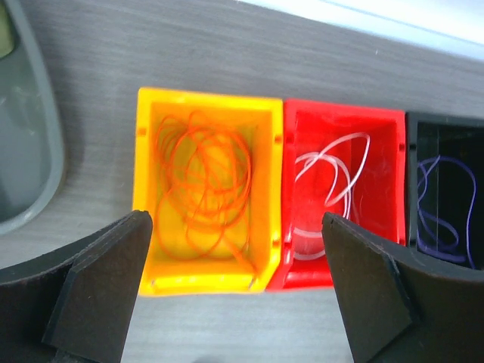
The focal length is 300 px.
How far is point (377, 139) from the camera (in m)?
0.297
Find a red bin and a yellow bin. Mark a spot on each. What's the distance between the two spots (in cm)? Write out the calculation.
Red bin: pixel (343, 154), depth ≈ 34.2 cm
Yellow bin: pixel (177, 268), depth ≈ 28.1 cm
Difference across the image ≈ 21.2 cm
Depth difference = 34.2 - 28.1 = 6.1 cm
Distance = √(difference across the image² + depth difference²) = √(21.2² + 6.1²) = 22.1 cm
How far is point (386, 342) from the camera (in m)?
0.085
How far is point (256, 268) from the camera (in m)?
0.282
